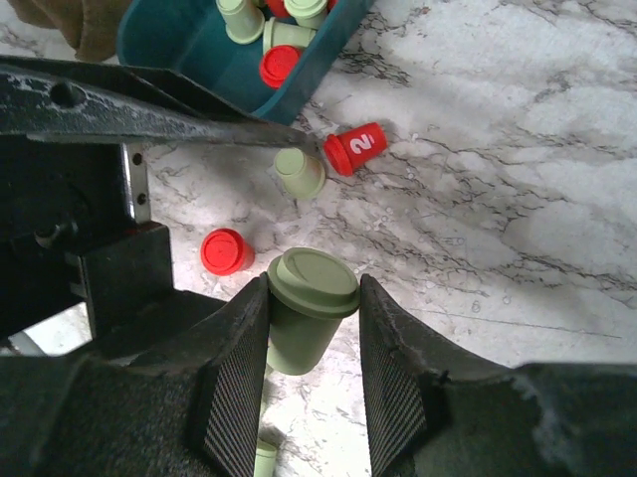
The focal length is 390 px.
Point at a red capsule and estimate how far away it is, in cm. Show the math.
Position in the image: (223, 250)
Edge pixels: (227, 229), (227, 275)
Size in the image = 275 − 229 = 46 px
Physical size ≈ 3.5 cm
Distance from the camera = focal length × physical size / size in the image = 390 × 3.5 / 46 = 29.7 cm
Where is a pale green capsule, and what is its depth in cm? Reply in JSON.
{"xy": [304, 340], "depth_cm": 13.9}
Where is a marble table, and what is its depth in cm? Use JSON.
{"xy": [518, 199], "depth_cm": 29.3}
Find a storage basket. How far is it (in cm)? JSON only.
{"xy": [169, 40], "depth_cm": 35.5}
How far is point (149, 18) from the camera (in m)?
0.33
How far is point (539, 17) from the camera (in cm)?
31.0
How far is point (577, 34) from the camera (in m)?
0.30
